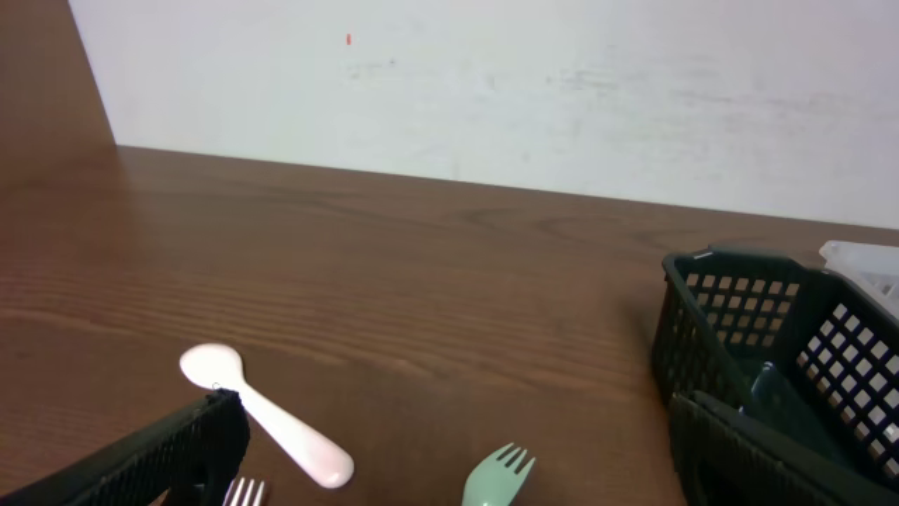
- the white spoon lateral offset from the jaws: left by 11.2 centimeters
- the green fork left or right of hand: right
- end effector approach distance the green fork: 10.0 centimeters
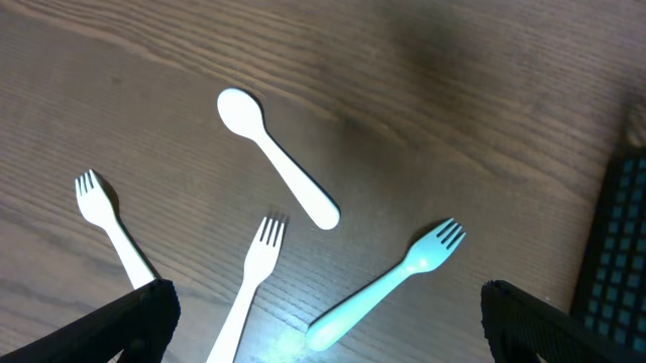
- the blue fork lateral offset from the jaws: right by 5.3 centimeters
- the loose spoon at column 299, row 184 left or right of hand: left
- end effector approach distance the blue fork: 13.3 centimeters
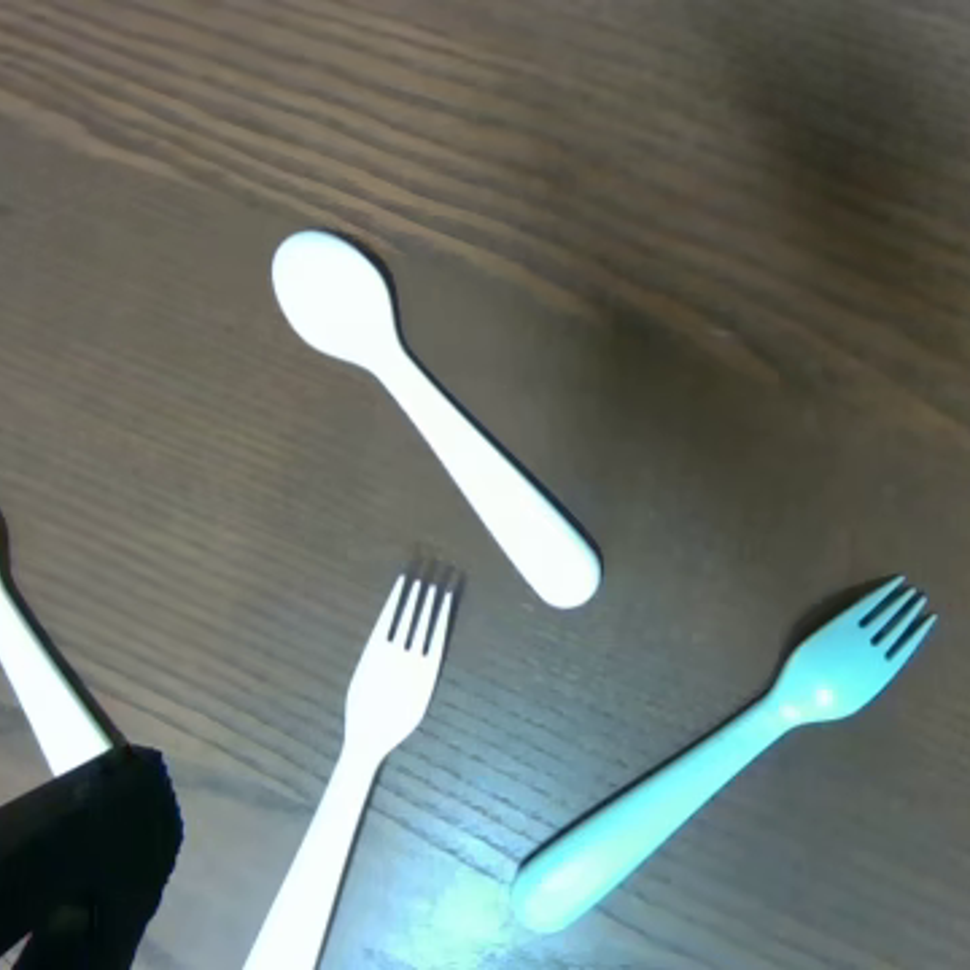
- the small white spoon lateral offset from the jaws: left by 4.0 centimeters
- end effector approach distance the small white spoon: 19.6 centimeters
